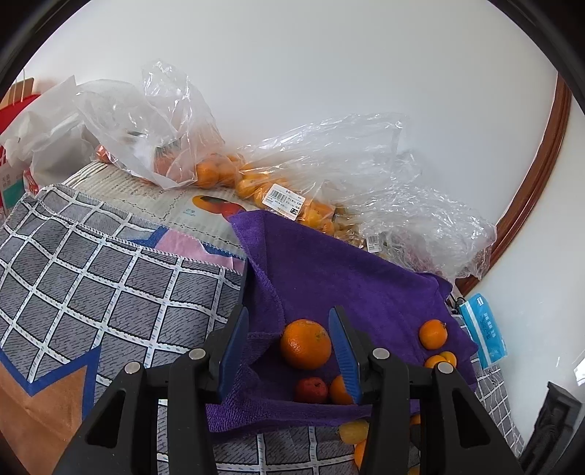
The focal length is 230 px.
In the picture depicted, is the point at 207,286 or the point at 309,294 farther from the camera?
the point at 309,294

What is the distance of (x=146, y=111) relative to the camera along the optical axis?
14.6cm

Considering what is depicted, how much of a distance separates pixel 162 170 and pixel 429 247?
0.416 m

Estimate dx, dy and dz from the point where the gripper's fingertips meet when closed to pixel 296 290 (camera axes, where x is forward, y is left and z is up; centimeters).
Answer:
(9.9, -0.8, -0.3)

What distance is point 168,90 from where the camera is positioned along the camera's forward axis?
146mm

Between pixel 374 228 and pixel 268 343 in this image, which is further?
pixel 374 228

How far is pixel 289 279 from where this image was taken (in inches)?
9.25

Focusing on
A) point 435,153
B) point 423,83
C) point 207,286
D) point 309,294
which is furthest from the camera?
point 435,153

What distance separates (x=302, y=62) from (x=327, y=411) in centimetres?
44.2

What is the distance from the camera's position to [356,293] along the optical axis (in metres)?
0.270

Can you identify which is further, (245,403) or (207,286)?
(207,286)

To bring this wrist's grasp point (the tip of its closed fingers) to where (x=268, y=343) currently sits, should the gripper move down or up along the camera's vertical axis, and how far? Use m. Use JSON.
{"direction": "down", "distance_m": 0.027}

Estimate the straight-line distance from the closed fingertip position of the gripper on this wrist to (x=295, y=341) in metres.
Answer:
0.035

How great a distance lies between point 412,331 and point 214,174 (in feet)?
1.169

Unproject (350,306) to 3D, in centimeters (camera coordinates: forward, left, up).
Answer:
(24.8, -7.2, -6.1)

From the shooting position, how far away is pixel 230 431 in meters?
0.098

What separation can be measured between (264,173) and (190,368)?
0.975 ft

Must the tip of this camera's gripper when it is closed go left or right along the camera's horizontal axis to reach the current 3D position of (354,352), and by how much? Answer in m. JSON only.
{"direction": "right", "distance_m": 0.026}

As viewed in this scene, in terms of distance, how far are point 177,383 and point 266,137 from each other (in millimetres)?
377

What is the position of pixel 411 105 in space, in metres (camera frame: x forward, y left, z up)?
(0.306, -0.232, 0.279)

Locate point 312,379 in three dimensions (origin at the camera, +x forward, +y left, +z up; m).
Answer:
(0.141, -0.017, -0.089)

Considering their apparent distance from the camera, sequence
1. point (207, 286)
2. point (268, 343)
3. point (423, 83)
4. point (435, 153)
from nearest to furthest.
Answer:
point (268, 343)
point (207, 286)
point (423, 83)
point (435, 153)

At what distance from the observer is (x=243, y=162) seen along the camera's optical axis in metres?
0.319

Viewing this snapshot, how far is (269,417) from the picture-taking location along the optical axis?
0.323 feet

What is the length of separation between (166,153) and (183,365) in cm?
23.9

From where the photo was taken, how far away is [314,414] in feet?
0.358

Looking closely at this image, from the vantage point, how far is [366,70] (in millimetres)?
274
